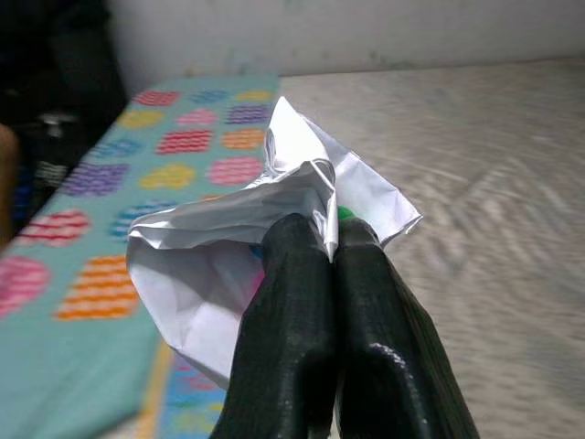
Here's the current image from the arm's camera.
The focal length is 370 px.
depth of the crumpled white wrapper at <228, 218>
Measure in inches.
About 4.2 inches.
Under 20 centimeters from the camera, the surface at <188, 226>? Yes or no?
Yes.
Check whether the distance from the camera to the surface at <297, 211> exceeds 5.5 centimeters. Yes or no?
Yes.
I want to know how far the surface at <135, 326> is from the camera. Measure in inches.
About 18.2 inches.
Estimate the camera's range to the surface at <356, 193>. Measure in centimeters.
About 12.1 centimeters.
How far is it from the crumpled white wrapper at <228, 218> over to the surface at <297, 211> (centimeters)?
About 2.0 centimeters.
